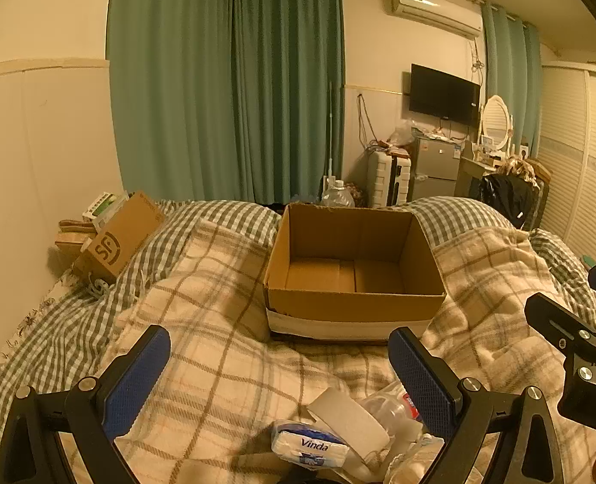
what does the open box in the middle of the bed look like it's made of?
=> it looks like it's made of brown cardboard.
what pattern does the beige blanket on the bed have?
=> it has a plaid pattern with brown lines crossing over it.
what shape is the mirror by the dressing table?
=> the mirror is oval.
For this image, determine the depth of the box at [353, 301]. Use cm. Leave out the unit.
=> 27.8
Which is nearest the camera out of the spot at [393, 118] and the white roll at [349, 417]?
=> white roll at [349, 417]
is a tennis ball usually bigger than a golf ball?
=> yes, a tennis ball is bigger than a golf ball.
